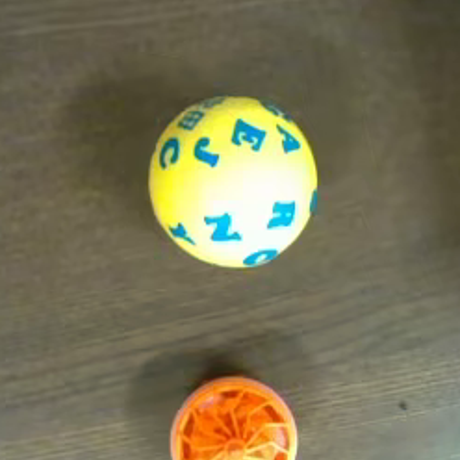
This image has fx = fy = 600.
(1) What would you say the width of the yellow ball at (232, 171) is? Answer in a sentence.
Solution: The real width of the yellow ball at (232, 171) is roughly 6.2 cm.
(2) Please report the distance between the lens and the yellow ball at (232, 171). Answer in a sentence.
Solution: Along the camera's viewing axis, the yellow ball at (232, 171) is 21.0 cm out.
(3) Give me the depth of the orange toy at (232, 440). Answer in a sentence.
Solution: The camera sees the orange toy at (232, 440) at a depth of 24.0 cm.
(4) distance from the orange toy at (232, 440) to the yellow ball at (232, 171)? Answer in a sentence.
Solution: Measured point to point, the orange toy at (232, 440) and the yellow ball at (232, 171) are 10.7 cm apart.
